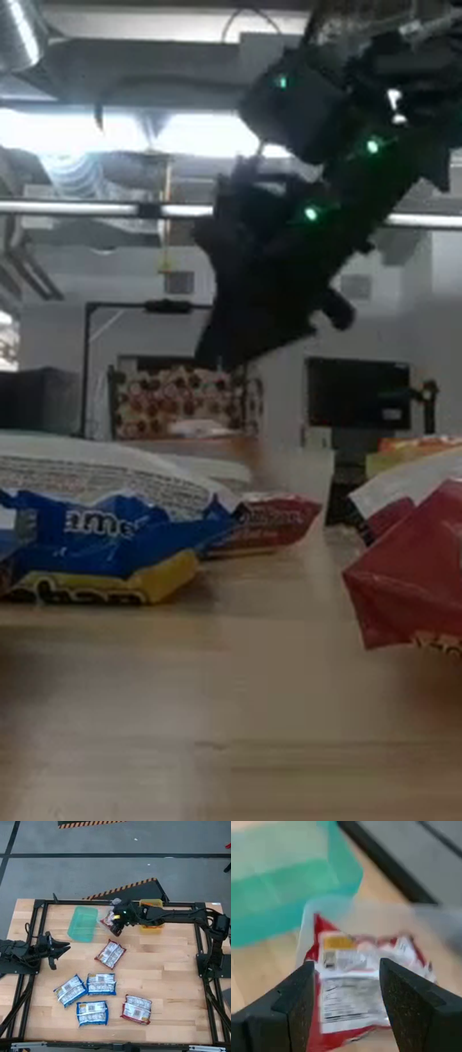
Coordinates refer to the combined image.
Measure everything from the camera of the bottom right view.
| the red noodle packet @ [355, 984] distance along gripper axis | 4.9 centimeters. |
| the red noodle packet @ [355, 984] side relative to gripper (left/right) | Right. |
